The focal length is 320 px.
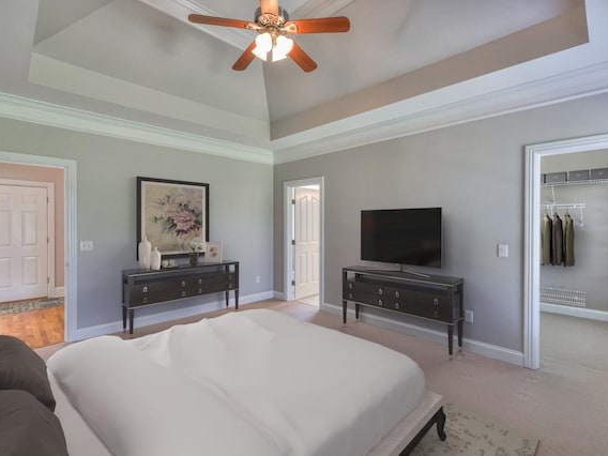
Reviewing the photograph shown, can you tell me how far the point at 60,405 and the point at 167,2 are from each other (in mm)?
2796

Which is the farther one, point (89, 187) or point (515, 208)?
point (89, 187)

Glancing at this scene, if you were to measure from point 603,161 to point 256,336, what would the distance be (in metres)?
5.14

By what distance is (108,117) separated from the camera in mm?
3703

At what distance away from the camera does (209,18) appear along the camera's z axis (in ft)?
6.85

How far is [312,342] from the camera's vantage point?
1.99m

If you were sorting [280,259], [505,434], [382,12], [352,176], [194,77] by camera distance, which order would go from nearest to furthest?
[505,434], [382,12], [194,77], [352,176], [280,259]

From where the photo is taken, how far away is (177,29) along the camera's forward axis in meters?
3.01

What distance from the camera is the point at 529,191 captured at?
2.96m

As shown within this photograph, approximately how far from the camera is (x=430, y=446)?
1.94m

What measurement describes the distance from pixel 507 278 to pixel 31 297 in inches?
287

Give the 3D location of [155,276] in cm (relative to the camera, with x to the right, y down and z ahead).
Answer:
(-184, 61, 394)

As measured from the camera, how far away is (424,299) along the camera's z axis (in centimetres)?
337

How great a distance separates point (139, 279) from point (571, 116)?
15.5 ft

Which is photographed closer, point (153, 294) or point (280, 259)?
point (153, 294)

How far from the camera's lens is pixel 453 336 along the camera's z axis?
342cm

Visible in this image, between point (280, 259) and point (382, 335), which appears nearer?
point (382, 335)

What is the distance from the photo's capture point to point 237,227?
16.9ft

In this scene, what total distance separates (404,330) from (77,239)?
4.00 meters

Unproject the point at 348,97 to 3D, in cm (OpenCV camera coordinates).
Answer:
(51, -151, 368)

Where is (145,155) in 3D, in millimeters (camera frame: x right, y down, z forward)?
(-2076, -942, 4137)

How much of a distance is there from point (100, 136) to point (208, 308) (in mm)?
2703

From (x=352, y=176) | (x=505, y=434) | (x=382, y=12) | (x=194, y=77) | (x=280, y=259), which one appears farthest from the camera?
(x=280, y=259)
